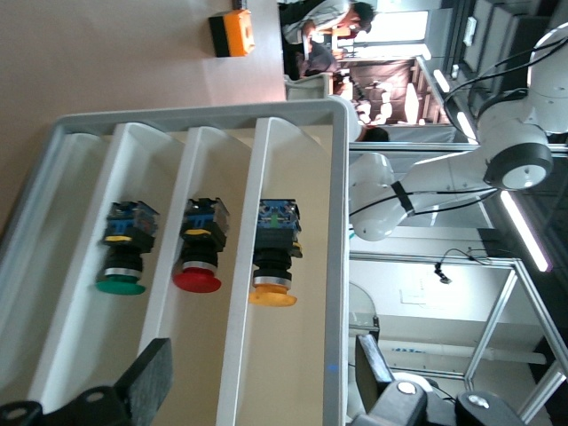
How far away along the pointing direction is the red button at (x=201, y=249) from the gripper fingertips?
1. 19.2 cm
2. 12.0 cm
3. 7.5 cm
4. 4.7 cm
2
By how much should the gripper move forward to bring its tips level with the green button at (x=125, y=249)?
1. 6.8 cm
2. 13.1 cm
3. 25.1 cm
2
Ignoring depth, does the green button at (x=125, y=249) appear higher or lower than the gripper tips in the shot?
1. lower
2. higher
2
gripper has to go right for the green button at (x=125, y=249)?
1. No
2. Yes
1
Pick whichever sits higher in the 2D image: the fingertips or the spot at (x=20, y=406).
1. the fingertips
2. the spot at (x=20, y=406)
1
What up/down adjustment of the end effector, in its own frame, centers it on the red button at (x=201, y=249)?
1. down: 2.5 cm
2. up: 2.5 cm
2
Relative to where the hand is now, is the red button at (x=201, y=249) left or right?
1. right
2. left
2
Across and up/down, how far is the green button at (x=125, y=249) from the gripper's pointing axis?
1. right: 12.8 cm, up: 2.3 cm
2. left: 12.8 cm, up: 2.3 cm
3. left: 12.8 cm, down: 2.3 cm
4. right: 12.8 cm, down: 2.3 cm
2
